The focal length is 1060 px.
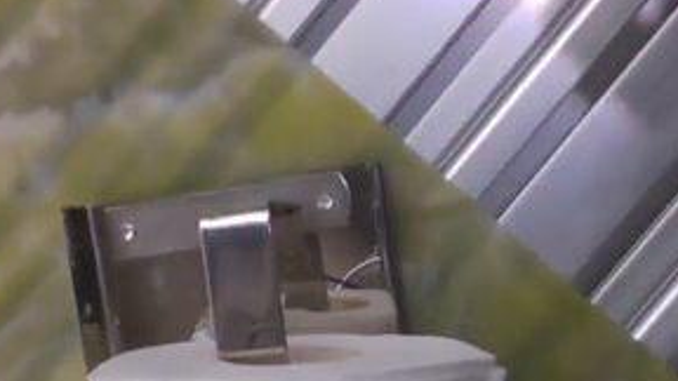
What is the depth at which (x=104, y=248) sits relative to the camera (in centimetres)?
33.5

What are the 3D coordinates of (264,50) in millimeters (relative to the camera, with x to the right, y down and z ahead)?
(-24, -45, 342)

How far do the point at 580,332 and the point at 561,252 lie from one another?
0.086 feet

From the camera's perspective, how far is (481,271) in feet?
1.116

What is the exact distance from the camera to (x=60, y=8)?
342 millimetres

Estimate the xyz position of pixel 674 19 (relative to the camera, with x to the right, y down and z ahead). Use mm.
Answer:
(106, -54, 344)

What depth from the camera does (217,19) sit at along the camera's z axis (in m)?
0.342

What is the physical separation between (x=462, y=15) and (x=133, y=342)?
0.148m

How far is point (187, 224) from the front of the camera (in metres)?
0.334

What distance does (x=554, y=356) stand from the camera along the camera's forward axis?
1.113ft

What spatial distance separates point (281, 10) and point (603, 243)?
127 millimetres

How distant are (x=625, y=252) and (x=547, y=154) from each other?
4.0 cm

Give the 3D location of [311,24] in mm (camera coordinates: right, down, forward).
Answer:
(-9, -53, 343)

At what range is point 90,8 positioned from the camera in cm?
34.2

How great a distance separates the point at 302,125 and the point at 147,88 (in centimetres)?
5.1

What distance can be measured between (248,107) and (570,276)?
0.383 feet

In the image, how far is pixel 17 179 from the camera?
0.340 m

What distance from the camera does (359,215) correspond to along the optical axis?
0.333m
